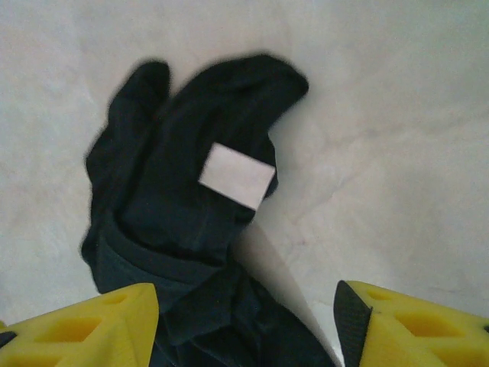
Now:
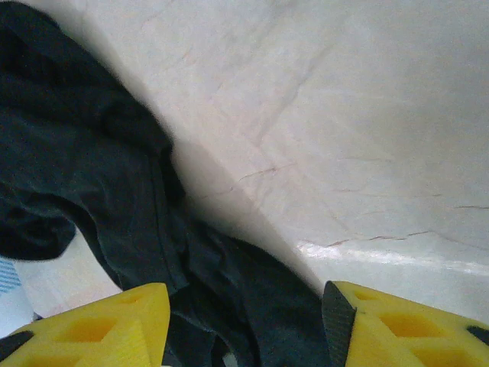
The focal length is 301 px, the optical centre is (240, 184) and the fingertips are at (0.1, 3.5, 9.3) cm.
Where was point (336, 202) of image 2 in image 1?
[346, 274]
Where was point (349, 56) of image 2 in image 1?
[370, 183]
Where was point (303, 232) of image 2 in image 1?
[318, 293]
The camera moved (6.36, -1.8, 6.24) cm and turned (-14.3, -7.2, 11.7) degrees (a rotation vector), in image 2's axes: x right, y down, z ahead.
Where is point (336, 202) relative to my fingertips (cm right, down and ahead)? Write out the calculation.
Match in image 1: (346, 274)
Lens distortion: small
With the camera's turn undone = (346, 274) rotated by (14.3, 7.2, -11.7) degrees = (395, 172)
Parallax in x = 395 − 336 = 59 px
Pixels from centre = 395 − 240 = 155 px
Depth = (focal length × move right − pixels from centre × move ahead) / parallax = (301 × 6.36 − 155 × 6.24) / 59 = (1914.36 − 967.2) / 59 = 947.16 / 59 = 16.1 cm
Right of the camera = (x − centre x) × depth / focal length = (336 − 240) × 16.1 / 301 = 5.1 cm
Down from the camera = (y − centre y) × depth / focal length = (202 − 184) × 16.1 / 301 = 1.0 cm
From the fingertips = (right, down, depth) − fingertips = (5.1, 1.0, 16.1) − (0.1, 3.5, 9.3) = (5.0, -2.5, 6.8) cm
Between the fingers? no
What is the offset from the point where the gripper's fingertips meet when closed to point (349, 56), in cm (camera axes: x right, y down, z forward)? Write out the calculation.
Match in image 1: (370, 183)
Lens distortion: small
With the camera's turn undone = (370, 183) rotated by (14.3, 7.2, -11.7) degrees = (414, 70)
Parallax in x = 414 − 349 = 65 px
Pixels from centre = 414 − 240 = 174 px
Depth = (focal length × move right − pixels from centre × move ahead) / parallax = (301 × 6.36 − 174 × 6.24) / 65 = (1914.36 − 1085.76) / 65 = 828.6 / 65 = 12.7 cm
Right of the camera = (x − centre x) × depth / focal length = (349 − 240) × 12.7 / 301 = 4.6 cm
Down from the camera = (y − centre y) × depth / focal length = (56 − 184) × 12.7 / 301 = -5.4 cm
From the fingertips = (right, down, depth) − fingertips = (4.6, -5.4, 12.7) − (0.1, 3.5, 9.3) = (4.5, -8.9, 3.4) cm
Between the fingers? no
